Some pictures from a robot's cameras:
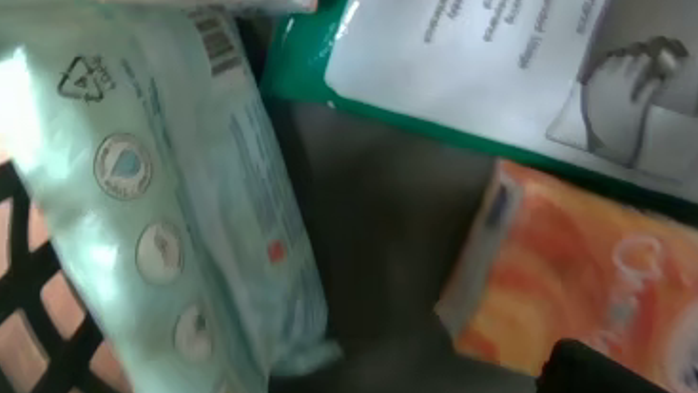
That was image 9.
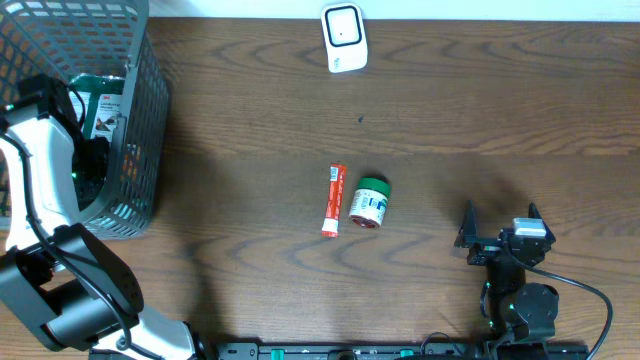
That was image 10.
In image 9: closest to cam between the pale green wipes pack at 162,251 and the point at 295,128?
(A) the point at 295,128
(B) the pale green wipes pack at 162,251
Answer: B
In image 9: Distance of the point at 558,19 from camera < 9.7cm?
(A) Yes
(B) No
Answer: B
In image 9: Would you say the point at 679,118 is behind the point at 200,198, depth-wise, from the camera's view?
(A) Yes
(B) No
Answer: A
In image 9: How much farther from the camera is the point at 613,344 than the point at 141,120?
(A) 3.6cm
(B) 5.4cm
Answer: B
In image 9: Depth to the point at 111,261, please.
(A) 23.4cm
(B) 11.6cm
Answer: B
